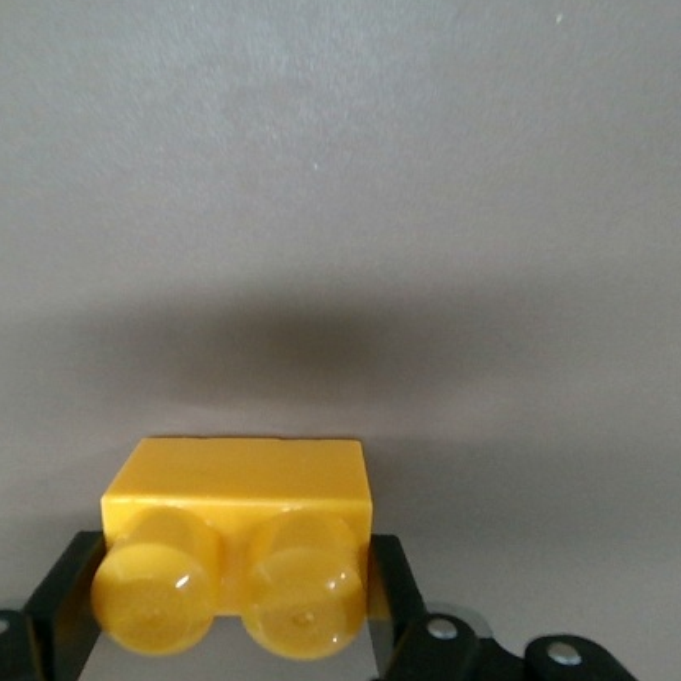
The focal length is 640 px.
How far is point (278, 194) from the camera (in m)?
0.169
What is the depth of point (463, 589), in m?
0.189
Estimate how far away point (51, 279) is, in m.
0.175
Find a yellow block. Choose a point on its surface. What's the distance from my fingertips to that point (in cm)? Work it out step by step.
Where the fingertips would meet: at (237, 562), depth ≈ 16.4 cm
Yellow block: at (248, 529), depth ≈ 14.6 cm
Forward = object depth - fingertip depth = 14.6 - 16.4 = -1.8 cm
Right of the fingertips ≈ 0.4 cm
Down from the fingertips ≈ -1.5 cm
Distance = sqrt(forward^2 + right^2 + down^2) = sqrt((-1.8)^2 + 0.4^2 + (-1.5)^2) = 2.4 cm
